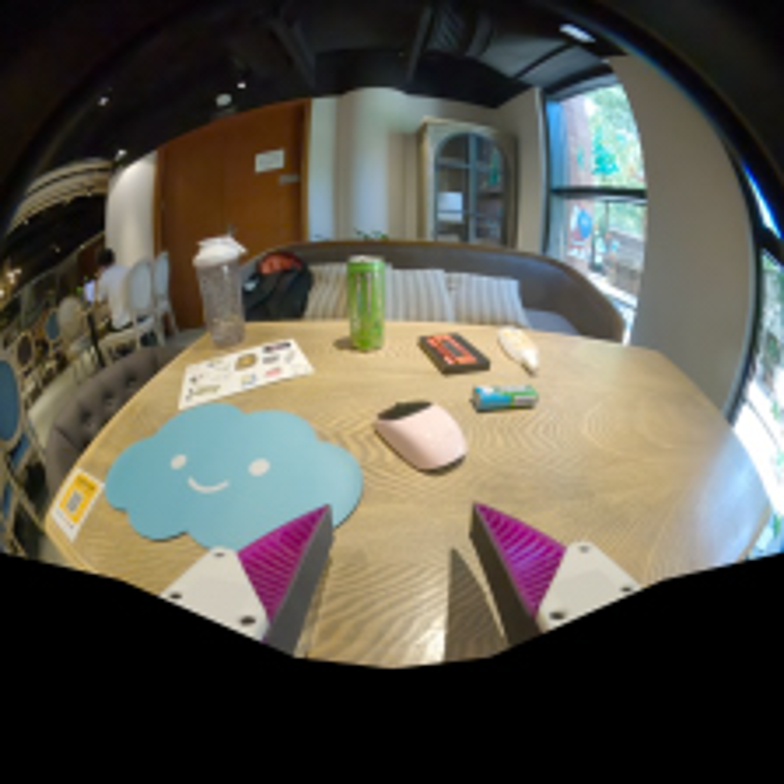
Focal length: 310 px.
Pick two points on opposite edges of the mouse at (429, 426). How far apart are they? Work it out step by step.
Real size ≈ 6.7 cm
Edges: (400, 456), (447, 409)
Size in pixels = √((447 - 400)² + (456 - 409)²) = 66 px
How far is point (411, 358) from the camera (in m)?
0.48
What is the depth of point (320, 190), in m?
2.37
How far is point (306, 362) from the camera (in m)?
0.47
